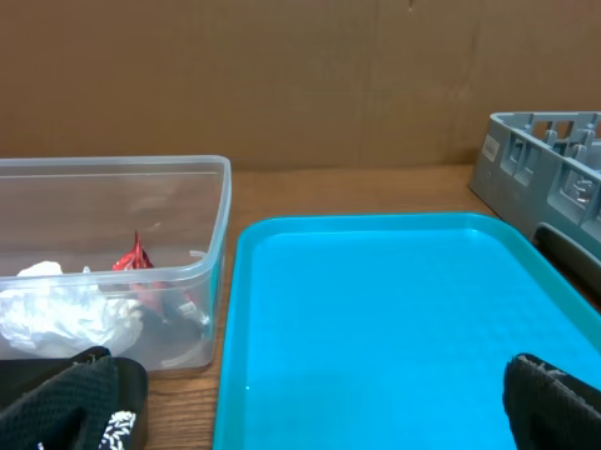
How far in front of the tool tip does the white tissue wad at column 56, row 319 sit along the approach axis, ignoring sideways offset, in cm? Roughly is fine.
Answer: About 12cm along the axis.
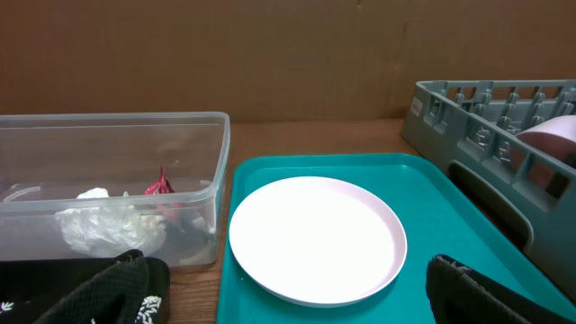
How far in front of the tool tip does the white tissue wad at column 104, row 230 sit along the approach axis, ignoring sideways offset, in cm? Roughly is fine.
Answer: About 12cm along the axis.
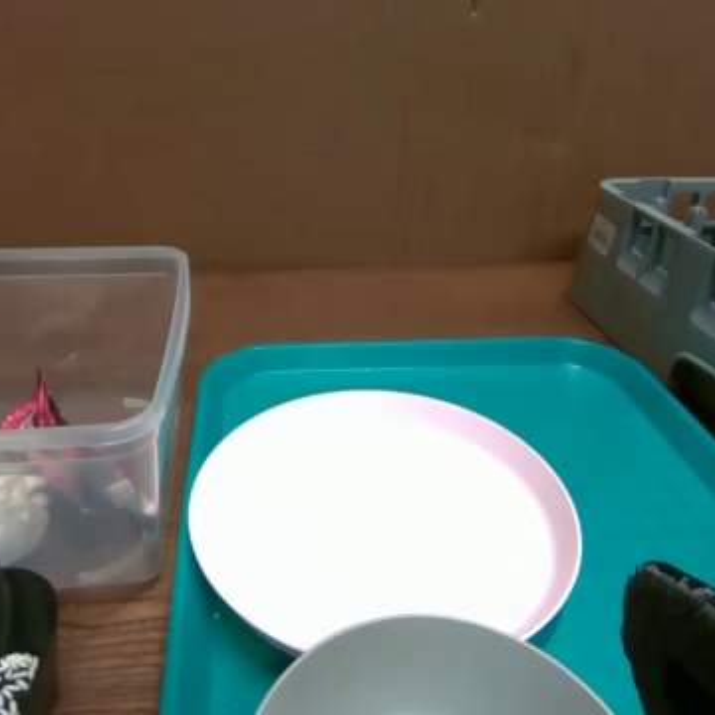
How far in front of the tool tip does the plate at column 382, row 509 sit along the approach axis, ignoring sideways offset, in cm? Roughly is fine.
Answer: About 19cm along the axis.
